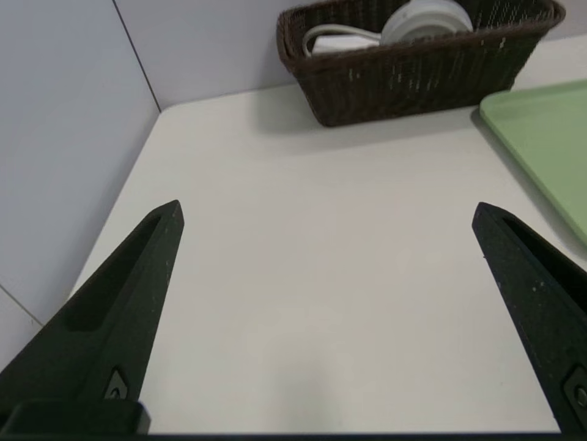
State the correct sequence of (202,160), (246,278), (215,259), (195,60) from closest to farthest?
(246,278), (215,259), (202,160), (195,60)

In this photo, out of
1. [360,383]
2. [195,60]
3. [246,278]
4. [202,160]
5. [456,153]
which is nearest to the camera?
[360,383]

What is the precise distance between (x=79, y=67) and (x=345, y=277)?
1.259ft

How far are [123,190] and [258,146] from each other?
17.3 cm

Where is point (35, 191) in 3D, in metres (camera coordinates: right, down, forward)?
(-0.235, -0.026, 0.359)

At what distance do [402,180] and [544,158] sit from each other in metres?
0.13

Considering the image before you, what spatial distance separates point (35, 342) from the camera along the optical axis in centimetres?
7.1

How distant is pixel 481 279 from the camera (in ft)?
0.95

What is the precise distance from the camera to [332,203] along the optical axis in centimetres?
39.0

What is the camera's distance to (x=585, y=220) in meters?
0.31

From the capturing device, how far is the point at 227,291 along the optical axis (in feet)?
1.08

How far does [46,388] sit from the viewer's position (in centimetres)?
6.2

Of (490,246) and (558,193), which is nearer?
(490,246)

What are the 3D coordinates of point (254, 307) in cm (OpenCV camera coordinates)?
(-3.1, 6.8, 31.2)

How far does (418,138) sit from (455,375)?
27.9cm

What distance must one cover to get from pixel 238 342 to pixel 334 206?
0.16 metres

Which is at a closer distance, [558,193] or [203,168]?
[558,193]

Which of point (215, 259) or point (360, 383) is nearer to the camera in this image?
point (360, 383)

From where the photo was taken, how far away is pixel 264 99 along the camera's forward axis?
59.9cm

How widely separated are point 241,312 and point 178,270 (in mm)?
84

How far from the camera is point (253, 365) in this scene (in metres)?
0.28

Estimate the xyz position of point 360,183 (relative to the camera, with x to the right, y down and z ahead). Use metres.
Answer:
(0.069, -0.038, 0.403)

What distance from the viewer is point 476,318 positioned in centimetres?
26.8
